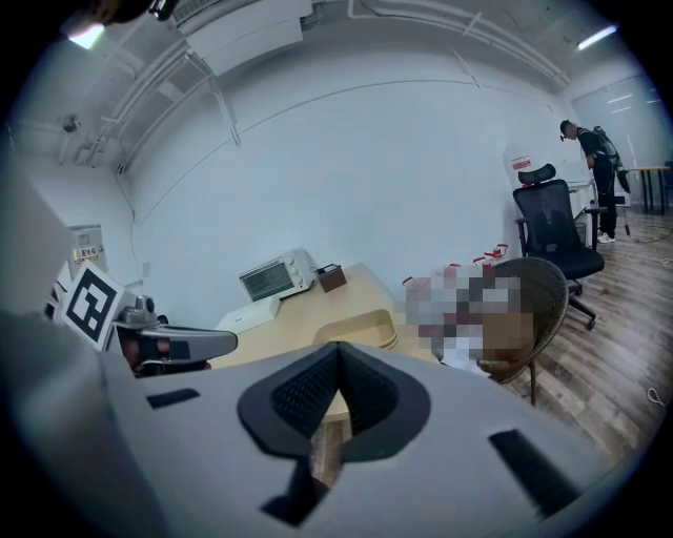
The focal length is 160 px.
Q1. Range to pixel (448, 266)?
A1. It's roughly 1.102 metres from the lens.

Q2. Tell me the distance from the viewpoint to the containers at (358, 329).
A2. 0.360 metres from the camera.

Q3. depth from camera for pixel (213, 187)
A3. 1.072 metres.

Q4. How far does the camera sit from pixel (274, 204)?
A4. About 1.087 metres from the camera.

